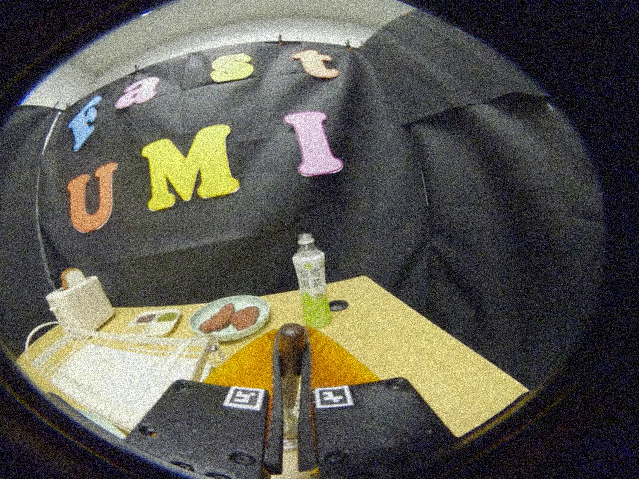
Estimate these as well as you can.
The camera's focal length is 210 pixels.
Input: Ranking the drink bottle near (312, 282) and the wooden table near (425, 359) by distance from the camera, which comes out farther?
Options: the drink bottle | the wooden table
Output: the drink bottle
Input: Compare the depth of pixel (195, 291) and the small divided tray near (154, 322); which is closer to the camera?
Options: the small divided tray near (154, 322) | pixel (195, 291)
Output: the small divided tray near (154, 322)
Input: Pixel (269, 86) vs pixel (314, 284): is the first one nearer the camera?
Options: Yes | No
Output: No
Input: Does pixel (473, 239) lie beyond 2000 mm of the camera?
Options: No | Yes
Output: No
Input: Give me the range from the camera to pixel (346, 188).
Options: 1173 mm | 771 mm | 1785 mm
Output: 771 mm
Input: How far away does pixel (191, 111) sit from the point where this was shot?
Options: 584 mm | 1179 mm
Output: 584 mm
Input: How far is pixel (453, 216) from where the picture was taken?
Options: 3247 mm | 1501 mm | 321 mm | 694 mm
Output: 694 mm
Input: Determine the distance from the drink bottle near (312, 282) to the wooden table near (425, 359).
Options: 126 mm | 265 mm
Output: 265 mm
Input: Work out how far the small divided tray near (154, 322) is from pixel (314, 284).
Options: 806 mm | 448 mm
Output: 448 mm
